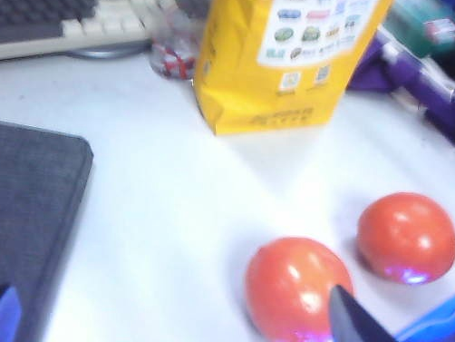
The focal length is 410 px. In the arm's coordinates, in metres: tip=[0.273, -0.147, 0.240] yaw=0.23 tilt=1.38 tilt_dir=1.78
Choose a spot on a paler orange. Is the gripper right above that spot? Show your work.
Paler orange: at (298, 288)
Going straight down, the gripper lands: below the image
Error right in the image: about 0.086 m
Error up in the image: about 0.091 m
Image right, in the arm's axes = (cos(yaw), sin(yaw)) = (cos(0.23), sin(0.23)) = (0.974, 0.228)
Image up, in the arm's axes = (-sin(yaw), cos(yaw)) = (-0.228, 0.974)
Move = error right * image right + error up * image up = 0.086 * (0.974, 0.228) + 0.091 * (-0.228, 0.974) = (0.063, 0.108) m
New position = tip + move = (0.273, -0.147) + (0.063, 0.108) = (0.336, -0.039) m
Distance to move = sqrt(0.063^2 + 0.108^2) = 0.125 m
Lined up (within 0.02 m)? 0.125 >= 0.02, so no
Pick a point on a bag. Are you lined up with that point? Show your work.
Bag: at (302, 16)
Going straight down, the gripper lands: below the image
Error right in the image: about 0.090 m
Error up in the image: about 0.279 m
Image right, in the arm's axes = (cos(yaw), sin(yaw)) = (cos(0.23), sin(0.23)) = (0.974, 0.228)
Image up, in the arm's axes = (-sin(yaw), cos(yaw)) = (-0.228, 0.974)
Move = error right * image right + error up * image up = 0.090 * (0.974, 0.228) + 0.279 * (-0.228, 0.974) = (0.024, 0.292) m
New position = tip + move = (0.273, -0.147) + (0.024, 0.292) = (0.297, 0.145) m
Distance to move = sqrt(0.024^2 + 0.292^2) = 0.293 m
Lined up (within 0.02 m)? 0.293 >= 0.02, so no
